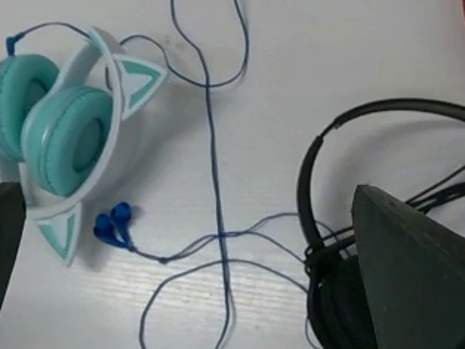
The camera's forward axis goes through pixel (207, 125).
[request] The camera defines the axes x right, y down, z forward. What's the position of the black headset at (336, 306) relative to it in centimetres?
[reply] (7.4, 10.3, 33.0)
